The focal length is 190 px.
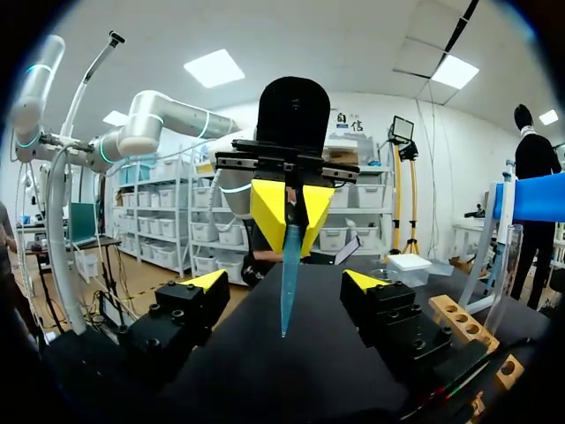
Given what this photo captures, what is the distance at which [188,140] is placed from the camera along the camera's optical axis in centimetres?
274.2

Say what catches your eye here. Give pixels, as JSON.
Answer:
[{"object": "blue test tube", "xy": [288, 264]}]

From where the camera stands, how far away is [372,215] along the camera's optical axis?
208.1 cm

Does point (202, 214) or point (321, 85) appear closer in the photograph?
point (321, 85)

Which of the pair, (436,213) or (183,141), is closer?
(436,213)

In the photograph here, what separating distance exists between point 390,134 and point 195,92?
2640 mm

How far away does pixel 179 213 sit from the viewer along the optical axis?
219.5cm

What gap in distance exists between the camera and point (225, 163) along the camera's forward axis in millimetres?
160

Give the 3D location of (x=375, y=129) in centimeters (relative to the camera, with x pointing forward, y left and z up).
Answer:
(216.3, -121.2, 104.1)

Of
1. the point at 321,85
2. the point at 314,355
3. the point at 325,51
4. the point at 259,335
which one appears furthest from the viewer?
the point at 321,85

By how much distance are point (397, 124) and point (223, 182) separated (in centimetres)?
172.6

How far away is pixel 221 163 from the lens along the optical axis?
0.524 feet

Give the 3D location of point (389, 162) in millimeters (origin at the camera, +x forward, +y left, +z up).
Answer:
(1668, -1066, 455)

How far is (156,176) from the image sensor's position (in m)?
2.323

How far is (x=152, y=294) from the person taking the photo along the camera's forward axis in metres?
1.498

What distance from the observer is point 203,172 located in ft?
7.099

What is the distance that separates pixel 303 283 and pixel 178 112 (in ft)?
2.060

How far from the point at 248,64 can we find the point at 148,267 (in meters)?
3.237
